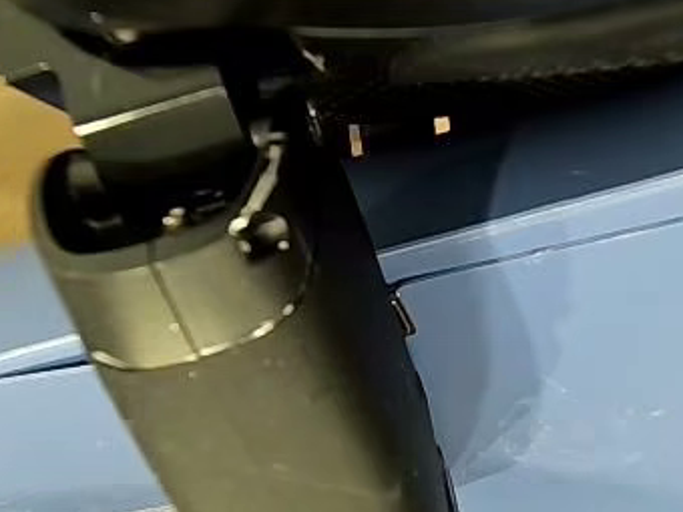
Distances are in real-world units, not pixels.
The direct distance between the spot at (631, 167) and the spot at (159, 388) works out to 5 centimeters.
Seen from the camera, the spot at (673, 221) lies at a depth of 6 centimeters.
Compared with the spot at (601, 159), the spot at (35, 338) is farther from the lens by 3 centimeters.
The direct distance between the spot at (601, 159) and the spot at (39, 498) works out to 12 centimeters.
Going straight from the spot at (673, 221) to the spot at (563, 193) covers 1 centimeter.
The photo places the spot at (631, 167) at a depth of 6 centimeters.
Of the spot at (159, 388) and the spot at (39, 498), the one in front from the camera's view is the spot at (159, 388).
